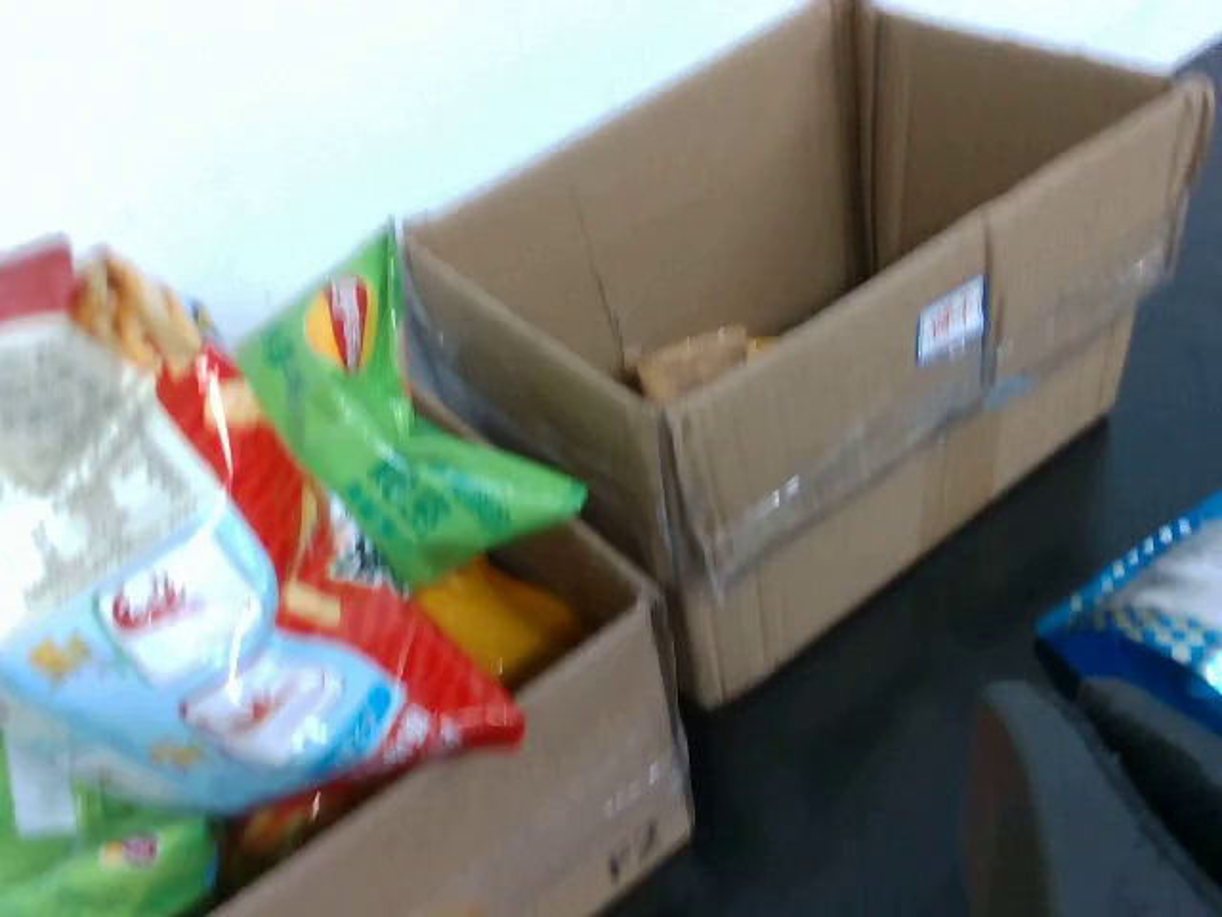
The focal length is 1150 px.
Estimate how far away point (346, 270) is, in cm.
39.1
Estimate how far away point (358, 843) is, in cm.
32.4
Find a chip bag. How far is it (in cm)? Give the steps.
Position in the image: (434, 497)
Endpoints: (307, 292), (494, 546)
Apparent size = √((494 − 307)² + (546 − 292)²) = 315 px
Actual size ≈ 10.4 cm
Distance = focal length × actual size ÷ apparent size = 1150 × 10.4 ÷ 315 = 38.0 cm
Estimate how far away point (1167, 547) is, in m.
0.52
